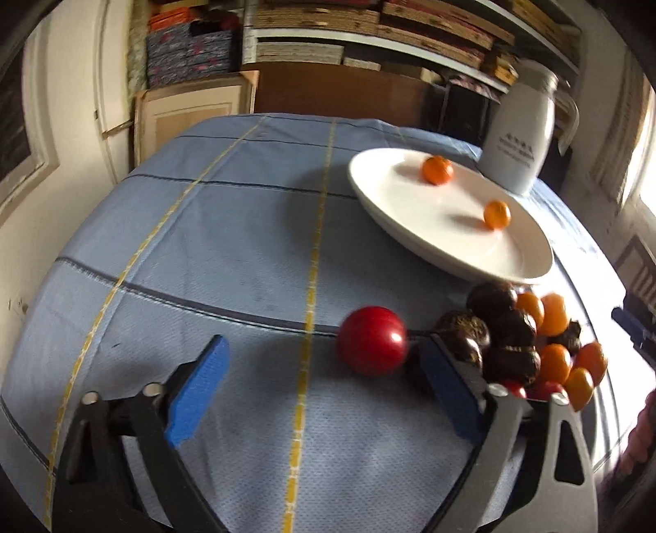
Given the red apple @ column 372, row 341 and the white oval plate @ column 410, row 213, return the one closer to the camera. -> The red apple
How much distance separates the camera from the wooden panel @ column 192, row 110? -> 88.1 cm
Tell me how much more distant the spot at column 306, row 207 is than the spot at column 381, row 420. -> 13.0 cm
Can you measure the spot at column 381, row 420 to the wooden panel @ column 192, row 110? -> 129.3 cm
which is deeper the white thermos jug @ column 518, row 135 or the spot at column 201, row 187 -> The white thermos jug @ column 518, row 135
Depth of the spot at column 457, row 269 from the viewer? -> 16.6 cm
